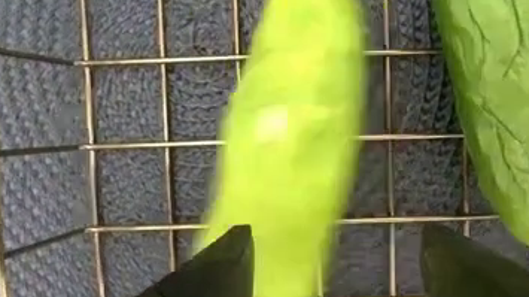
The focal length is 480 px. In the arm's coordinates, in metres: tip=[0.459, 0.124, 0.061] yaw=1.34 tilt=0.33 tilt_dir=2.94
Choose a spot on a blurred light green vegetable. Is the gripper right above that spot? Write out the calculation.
Blurred light green vegetable: pixel (288, 144)
Where the gripper would land: (329, 229)
Error right in the image ~ -0.012 m
Error up in the image ~ 0.024 m
Image right, in the arm's axes = (cos(yaw), sin(yaw)) = (cos(1.34), sin(1.34)) = (0.229, 0.973)
Image up, in the arm's axes = (-sin(yaw), cos(yaw)) = (-0.973, 0.229)
Move = error right * image right + error up * image up = -0.012 * (0.229, 0.973) + 0.024 * (-0.973, 0.229) = (-0.026, -0.006) m
New position = tip + move = (0.459, 0.124) + (-0.026, -0.006) = (0.433, 0.118) m
Distance to move = sqrt((-0.026)**2 + (-0.006)**2) = 0.027 m
Lined up (within 0.02 m)? 0.027 >= 0.02, so no
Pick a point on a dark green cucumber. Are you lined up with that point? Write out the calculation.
Dark green cucumber: pixel (519, 69)
Where the gripper would land: (329, 229)
Error right in the image ~ 0.050 m
Error up in the image ~ 0.044 m
Image right, in the arm's axes = (cos(yaw), sin(yaw)) = (cos(1.34), sin(1.34)) = (0.229, 0.973)
Image up, in the arm's axes = (-sin(yaw), cos(yaw)) = (-0.973, 0.229)
Move = error right * image right + error up * image up = 0.050 * (0.229, 0.973) + 0.044 * (-0.973, 0.229) = (-0.031, 0.059) m
New position = tip + move = (0.459, 0.124) + (-0.031, 0.059) = (0.428, 0.183) m
Distance to move = sqrt((-0.031)**2 + 0.059**2) = 0.067 m
Lined up (within 0.02 m)? 0.067 >= 0.02, so no
